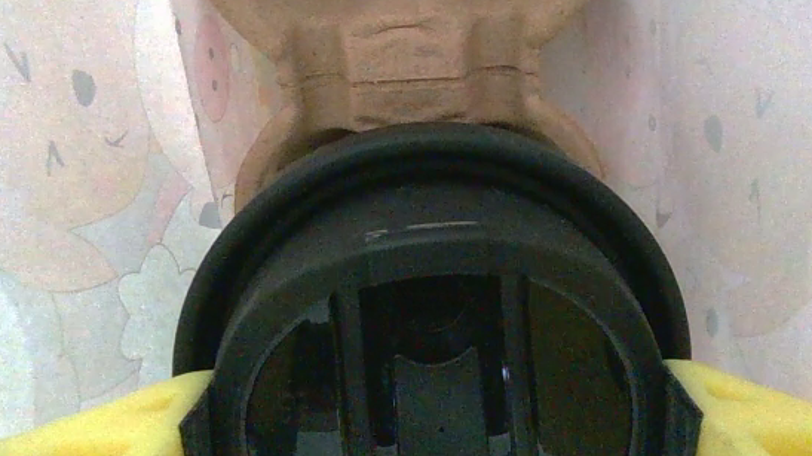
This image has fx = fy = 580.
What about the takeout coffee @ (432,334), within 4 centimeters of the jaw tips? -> Yep
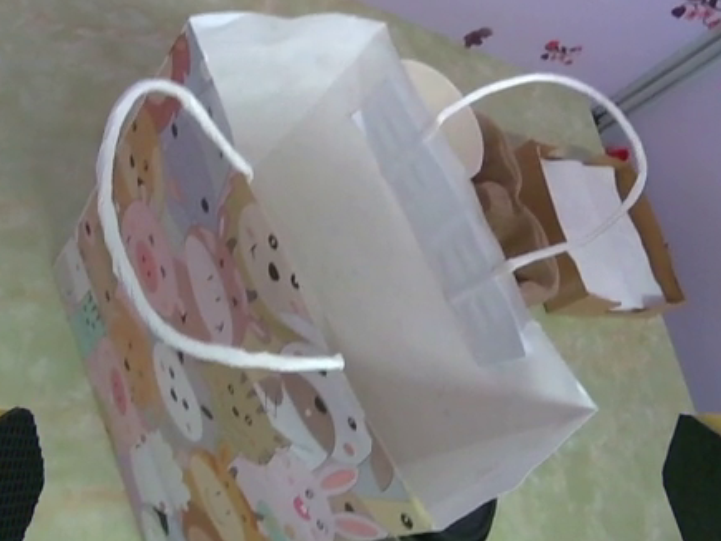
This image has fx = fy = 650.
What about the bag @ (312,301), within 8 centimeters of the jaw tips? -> Nope
